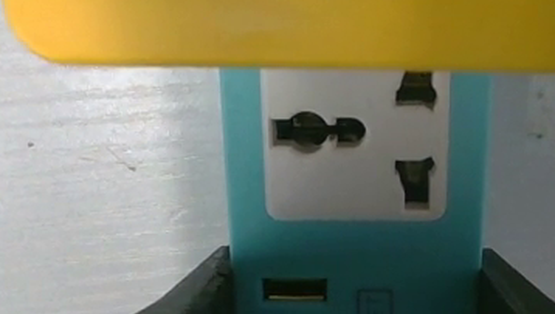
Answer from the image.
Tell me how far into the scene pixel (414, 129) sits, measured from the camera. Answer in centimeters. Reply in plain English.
Relative to the camera, pixel (414, 129) sits at a depth of 11.5 centimetres.
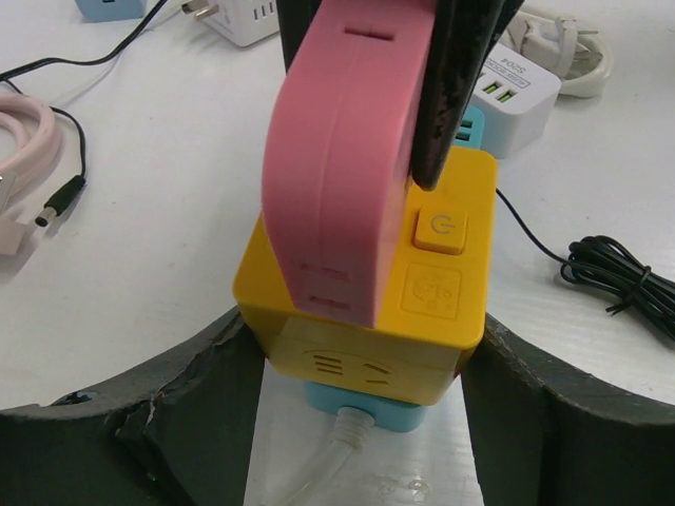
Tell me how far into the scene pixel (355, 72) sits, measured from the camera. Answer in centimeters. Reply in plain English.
Relative to the camera, pixel (355, 72) sits at a depth of 6.5 centimetres.
